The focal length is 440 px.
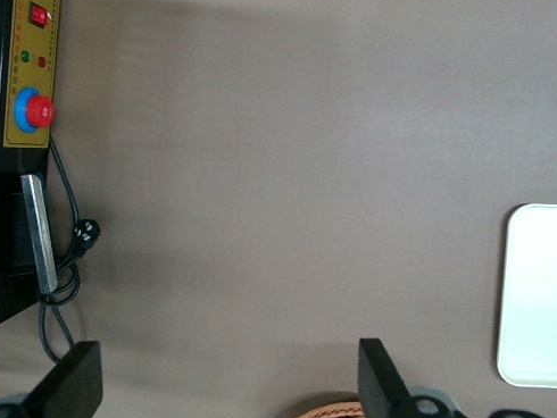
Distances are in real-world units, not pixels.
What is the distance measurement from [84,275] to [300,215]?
30.4cm

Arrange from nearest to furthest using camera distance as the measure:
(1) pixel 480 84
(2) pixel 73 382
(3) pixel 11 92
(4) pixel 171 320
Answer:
(2) pixel 73 382
(3) pixel 11 92
(1) pixel 480 84
(4) pixel 171 320

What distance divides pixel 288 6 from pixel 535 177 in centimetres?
39.4

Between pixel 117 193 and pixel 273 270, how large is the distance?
23.1 centimetres

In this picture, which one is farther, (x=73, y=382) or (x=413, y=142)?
(x=413, y=142)

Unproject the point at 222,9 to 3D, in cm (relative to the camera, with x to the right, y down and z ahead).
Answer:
(-7.2, -25.7, 55.7)

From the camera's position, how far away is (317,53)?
56.0 centimetres

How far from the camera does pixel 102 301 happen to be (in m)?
0.606

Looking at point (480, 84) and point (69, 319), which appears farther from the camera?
point (69, 319)

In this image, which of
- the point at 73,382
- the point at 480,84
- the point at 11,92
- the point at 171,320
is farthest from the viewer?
the point at 171,320

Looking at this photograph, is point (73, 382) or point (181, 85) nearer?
point (73, 382)

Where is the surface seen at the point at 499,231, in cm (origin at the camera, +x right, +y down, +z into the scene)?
(29.3, 2.9, 58.2)

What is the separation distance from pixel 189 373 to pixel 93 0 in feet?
1.675

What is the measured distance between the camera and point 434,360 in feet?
1.978

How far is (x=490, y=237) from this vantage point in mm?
583

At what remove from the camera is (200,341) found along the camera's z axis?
0.607m

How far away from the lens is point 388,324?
601 mm

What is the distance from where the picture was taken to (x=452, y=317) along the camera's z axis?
597mm

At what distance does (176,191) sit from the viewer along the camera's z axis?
0.584 metres

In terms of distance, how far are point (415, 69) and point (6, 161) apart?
0.501 metres

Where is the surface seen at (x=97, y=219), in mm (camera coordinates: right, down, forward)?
(-242, 14, 591)

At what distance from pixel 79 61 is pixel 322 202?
1.203 ft

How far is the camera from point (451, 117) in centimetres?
56.6
